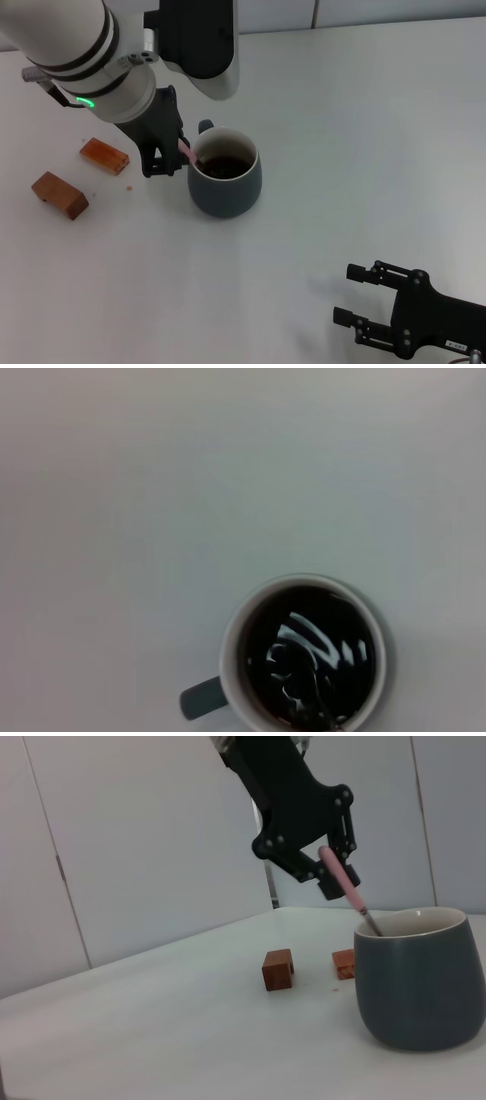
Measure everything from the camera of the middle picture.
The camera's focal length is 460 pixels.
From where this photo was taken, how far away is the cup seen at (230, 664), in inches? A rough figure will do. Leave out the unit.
9
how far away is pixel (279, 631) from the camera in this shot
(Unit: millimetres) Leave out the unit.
246
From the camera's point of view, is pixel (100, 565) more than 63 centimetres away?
no
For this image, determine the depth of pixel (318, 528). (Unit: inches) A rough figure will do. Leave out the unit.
12
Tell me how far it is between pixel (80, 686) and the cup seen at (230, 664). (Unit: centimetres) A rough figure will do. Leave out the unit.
16
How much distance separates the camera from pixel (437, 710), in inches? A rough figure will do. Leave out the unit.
11
